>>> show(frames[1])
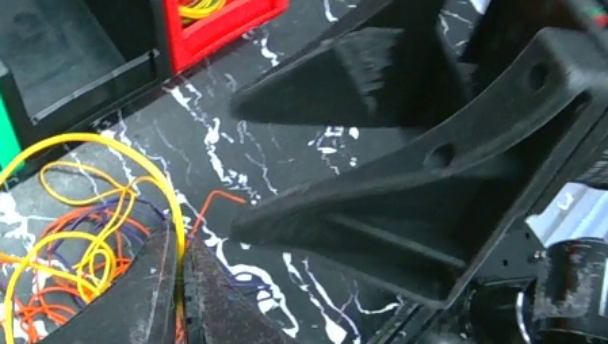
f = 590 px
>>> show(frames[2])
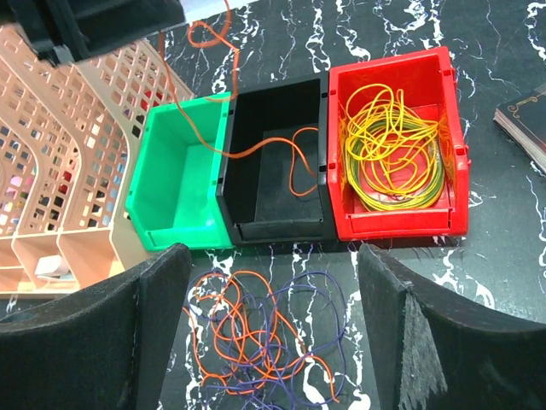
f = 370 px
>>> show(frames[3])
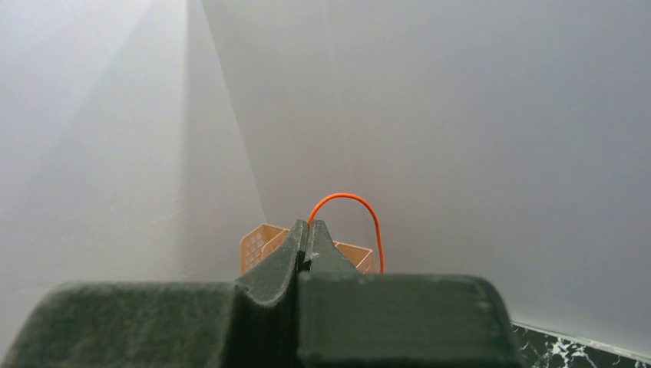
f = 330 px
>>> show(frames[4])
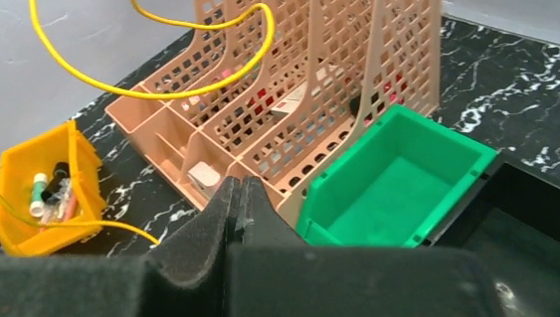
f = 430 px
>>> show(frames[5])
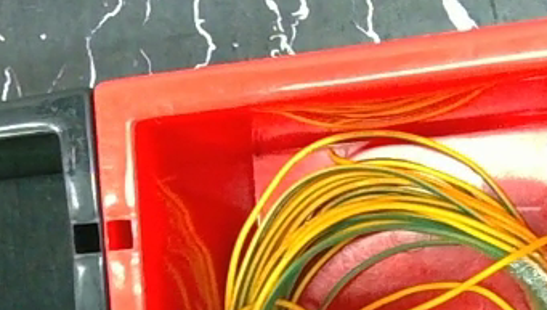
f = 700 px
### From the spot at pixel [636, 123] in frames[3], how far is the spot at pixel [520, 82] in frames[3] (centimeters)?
Measured point to point, the spot at pixel [636, 123] in frames[3] and the spot at pixel [520, 82] in frames[3] are 18.0 cm apart.

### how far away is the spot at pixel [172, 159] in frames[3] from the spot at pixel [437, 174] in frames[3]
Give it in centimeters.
The distance of the spot at pixel [437, 174] in frames[3] from the spot at pixel [172, 159] in frames[3] is about 68.1 cm.

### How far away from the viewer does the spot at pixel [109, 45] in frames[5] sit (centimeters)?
The image puts the spot at pixel [109, 45] in frames[5] at a depth of 25.3 cm.

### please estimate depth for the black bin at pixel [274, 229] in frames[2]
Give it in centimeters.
Seen from the camera, the black bin at pixel [274, 229] in frames[2] lies at a depth of 39.3 cm.

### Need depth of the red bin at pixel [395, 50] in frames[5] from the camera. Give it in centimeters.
The camera depth at the red bin at pixel [395, 50] in frames[5] is 14.0 cm.

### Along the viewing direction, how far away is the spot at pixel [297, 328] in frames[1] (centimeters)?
The z-distance from the camera to the spot at pixel [297, 328] in frames[1] is 44.0 cm.

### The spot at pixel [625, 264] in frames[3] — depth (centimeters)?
In camera coordinates, the spot at pixel [625, 264] in frames[3] has a depth of 61.4 cm.

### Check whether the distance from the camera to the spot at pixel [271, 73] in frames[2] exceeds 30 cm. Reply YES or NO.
YES

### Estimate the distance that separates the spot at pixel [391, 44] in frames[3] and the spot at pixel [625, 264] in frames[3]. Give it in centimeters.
The 3D distance between the spot at pixel [391, 44] in frames[3] and the spot at pixel [625, 264] in frames[3] comes to 61.5 cm.

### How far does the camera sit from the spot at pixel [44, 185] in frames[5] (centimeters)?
The spot at pixel [44, 185] in frames[5] is at a depth of 25.4 cm.

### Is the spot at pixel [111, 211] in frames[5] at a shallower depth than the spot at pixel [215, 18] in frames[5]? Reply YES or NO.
YES

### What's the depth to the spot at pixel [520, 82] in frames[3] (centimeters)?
The z-distance from the camera to the spot at pixel [520, 82] in frames[3] is 58.6 cm.

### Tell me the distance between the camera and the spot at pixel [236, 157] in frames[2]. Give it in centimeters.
In camera coordinates, the spot at pixel [236, 157] in frames[2] has a depth of 42.0 cm.

